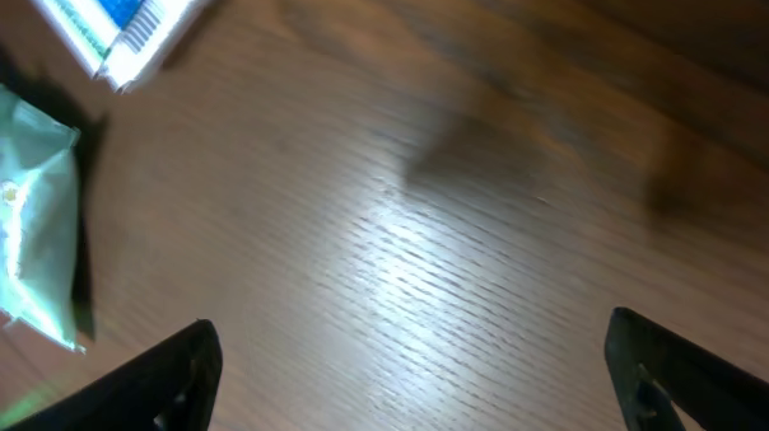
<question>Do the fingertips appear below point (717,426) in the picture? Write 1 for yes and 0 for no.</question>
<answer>0.</answer>
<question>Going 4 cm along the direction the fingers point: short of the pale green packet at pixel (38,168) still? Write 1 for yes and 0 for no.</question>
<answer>1</answer>
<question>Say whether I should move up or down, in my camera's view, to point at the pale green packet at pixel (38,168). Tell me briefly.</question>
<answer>Up from the camera's view.</answer>
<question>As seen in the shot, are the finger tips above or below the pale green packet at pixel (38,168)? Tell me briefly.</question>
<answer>The finger tips appear below the pale green packet at pixel (38,168) in the shot.</answer>
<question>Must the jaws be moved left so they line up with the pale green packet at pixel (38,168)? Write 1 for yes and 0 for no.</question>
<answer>1</answer>
